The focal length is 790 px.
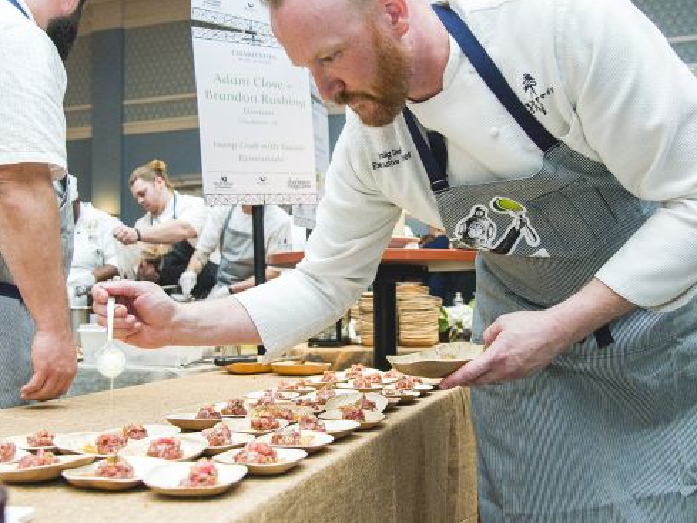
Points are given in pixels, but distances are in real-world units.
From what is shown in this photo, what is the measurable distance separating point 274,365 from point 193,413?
0.86 m

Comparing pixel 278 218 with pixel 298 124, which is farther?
pixel 278 218

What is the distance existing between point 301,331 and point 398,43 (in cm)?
60

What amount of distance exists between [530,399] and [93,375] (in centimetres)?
171

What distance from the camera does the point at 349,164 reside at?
4.82ft

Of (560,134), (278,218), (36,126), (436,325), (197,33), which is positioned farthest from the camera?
(278,218)

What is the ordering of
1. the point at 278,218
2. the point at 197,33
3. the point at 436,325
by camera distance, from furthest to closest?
the point at 278,218, the point at 436,325, the point at 197,33

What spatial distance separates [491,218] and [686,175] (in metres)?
0.30

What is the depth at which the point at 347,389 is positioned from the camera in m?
1.62

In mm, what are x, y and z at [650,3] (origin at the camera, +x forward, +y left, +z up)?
(7797, -3017, 2576)

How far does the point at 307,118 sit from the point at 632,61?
1.45 m

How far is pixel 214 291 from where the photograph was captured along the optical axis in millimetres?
3832

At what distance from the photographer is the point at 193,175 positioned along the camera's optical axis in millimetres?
9756

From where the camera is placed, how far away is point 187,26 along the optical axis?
9.78m

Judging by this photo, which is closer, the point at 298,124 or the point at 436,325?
the point at 298,124

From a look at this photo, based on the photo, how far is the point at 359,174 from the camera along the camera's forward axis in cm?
145

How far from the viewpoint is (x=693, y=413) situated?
134 centimetres

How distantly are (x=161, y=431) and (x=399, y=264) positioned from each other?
3.64 ft

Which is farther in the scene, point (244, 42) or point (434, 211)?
point (244, 42)

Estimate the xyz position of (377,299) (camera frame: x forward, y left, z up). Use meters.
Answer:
(2.29, -0.08, -0.11)

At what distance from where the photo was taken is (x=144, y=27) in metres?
10.0

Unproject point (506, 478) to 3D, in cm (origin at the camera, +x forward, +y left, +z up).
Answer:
(135, -27, -37)

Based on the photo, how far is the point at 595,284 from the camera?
1.14 metres
